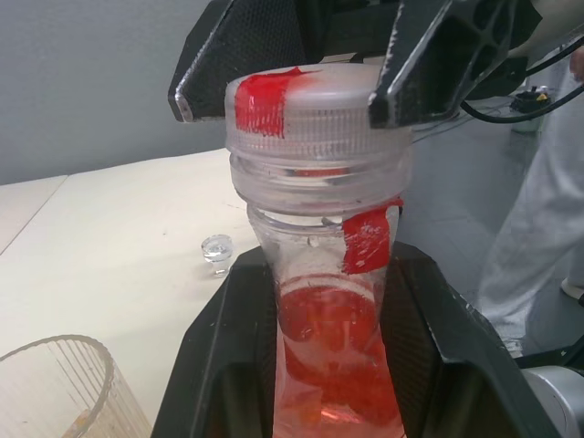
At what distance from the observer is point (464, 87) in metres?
0.069

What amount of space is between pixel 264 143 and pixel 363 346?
5.1 centimetres

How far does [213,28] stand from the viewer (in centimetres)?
7.2

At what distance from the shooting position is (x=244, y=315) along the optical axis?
65 millimetres

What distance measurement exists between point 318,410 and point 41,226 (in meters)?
0.502

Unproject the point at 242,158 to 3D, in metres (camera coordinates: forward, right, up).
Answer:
(0.066, -0.009, 0.011)

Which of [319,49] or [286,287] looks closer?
[286,287]

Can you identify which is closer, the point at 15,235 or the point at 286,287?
the point at 286,287

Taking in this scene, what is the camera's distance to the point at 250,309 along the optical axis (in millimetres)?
66

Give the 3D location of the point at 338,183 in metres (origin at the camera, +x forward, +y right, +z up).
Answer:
(0.063, 0.008, 0.006)

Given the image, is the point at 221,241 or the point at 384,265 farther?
the point at 221,241

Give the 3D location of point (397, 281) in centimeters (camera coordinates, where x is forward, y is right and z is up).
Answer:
(7.4, 2.1, -1.3)

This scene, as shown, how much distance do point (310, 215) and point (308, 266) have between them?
1.2 cm

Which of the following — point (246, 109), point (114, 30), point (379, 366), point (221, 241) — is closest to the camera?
point (246, 109)

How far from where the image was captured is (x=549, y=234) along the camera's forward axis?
84.2cm

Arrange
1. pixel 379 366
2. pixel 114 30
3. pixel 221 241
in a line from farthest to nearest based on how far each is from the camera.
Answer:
pixel 114 30, pixel 221 241, pixel 379 366

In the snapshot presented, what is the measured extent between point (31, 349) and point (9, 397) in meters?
0.020

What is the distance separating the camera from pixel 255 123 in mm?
61

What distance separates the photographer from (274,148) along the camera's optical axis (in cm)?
6.1

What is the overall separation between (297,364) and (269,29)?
81mm

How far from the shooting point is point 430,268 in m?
0.073

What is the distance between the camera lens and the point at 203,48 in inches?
2.79

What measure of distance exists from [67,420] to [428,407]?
17.7 centimetres
